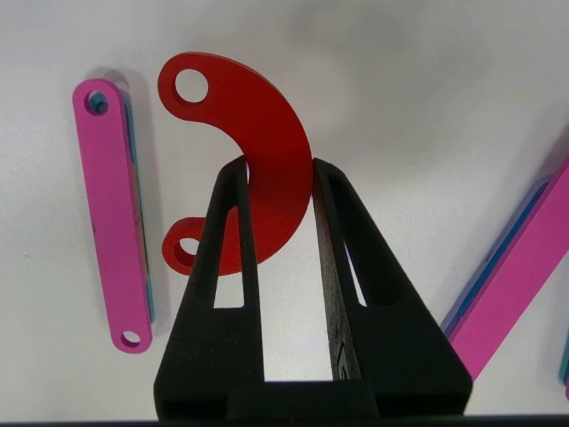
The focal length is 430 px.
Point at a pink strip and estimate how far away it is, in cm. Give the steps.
Position in the image: (114, 213)
Edges: (90, 219), (140, 212)
Span in the image = √((140 - 90)² + (219 - 212)²) = 50 px
True span ≈ 2.2 cm
Depth = focal length × true span / span in the image = 430 × 2.2 / 50 = 18.9 cm
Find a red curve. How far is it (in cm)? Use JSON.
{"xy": [255, 154], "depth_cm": 12.3}
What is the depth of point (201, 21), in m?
0.16
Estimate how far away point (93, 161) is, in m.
0.17
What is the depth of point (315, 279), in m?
0.20
